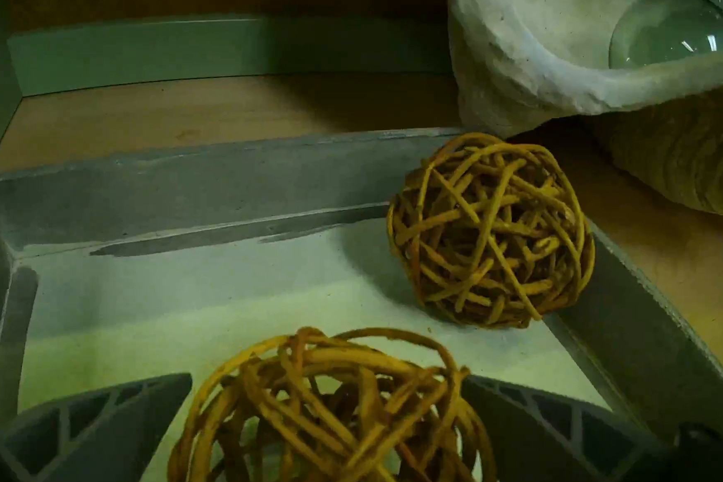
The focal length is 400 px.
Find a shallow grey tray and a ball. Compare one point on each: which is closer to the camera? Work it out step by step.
Shallow grey tray: at (165, 199), depth ≈ 19.2 cm
Ball: at (488, 227), depth ≈ 13.4 cm
Comparison: 13.4 < 19.2
Closer: ball
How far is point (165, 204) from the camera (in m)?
0.193
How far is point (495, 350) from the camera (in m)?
0.178
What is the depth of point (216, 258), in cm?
19.9
